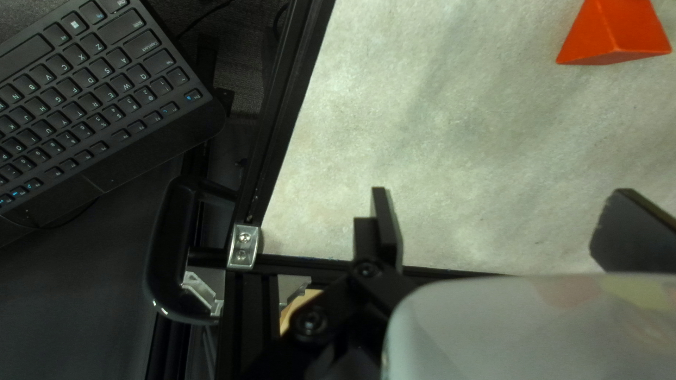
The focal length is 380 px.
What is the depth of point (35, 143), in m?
0.376
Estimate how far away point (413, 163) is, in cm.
27.5
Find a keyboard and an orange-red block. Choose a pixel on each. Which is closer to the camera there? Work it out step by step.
Keyboard: at (102, 84), depth ≈ 35.1 cm
Orange-red block: at (616, 35), depth ≈ 20.3 cm
Depths: 20.3 < 35.1
Closer: orange-red block
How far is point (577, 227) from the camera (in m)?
0.371
